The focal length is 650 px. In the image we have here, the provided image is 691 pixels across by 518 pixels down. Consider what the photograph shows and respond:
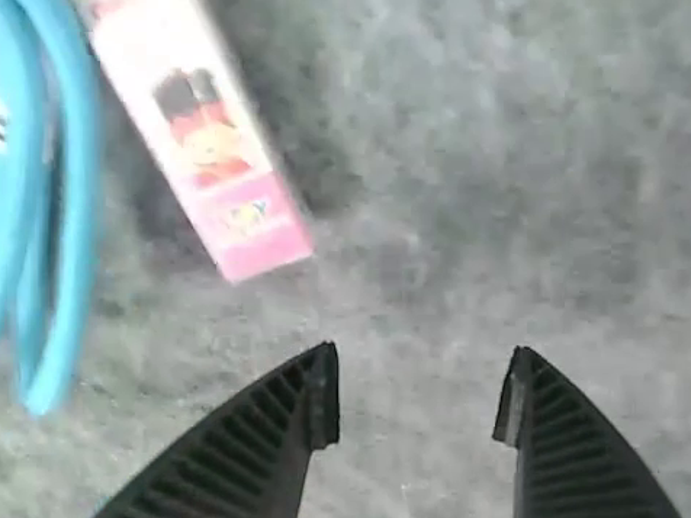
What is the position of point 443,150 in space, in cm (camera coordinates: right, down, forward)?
(1.8, -2.0, 11.9)

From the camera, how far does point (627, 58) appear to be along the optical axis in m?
0.109

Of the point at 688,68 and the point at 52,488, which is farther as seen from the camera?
the point at 52,488

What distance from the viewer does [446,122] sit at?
11.6cm

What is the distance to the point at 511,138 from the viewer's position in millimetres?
117

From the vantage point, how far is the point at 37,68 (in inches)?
4.20

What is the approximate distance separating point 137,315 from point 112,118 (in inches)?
1.67

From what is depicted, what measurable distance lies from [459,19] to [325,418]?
73 mm

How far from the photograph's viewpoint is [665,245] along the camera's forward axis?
4.85 inches

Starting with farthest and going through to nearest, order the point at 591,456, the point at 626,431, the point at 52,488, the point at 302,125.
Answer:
the point at 52,488, the point at 626,431, the point at 302,125, the point at 591,456

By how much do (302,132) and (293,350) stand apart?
0.160ft

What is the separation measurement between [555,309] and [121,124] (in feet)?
0.299

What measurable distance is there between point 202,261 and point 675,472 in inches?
4.63

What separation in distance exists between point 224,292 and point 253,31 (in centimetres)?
5.3

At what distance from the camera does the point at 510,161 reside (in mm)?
118

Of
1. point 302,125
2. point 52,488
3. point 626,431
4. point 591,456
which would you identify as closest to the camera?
point 591,456

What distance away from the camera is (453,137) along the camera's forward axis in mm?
118

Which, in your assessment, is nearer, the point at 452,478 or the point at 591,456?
the point at 591,456

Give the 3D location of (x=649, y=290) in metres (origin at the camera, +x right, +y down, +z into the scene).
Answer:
(0.061, 0.006, 0.128)

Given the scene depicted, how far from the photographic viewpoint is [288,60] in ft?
0.375

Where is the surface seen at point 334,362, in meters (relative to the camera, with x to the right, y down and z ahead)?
(-0.002, 0.019, 0.123)

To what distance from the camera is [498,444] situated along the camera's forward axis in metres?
0.151

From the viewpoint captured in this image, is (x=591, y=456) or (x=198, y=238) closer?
(x=591, y=456)
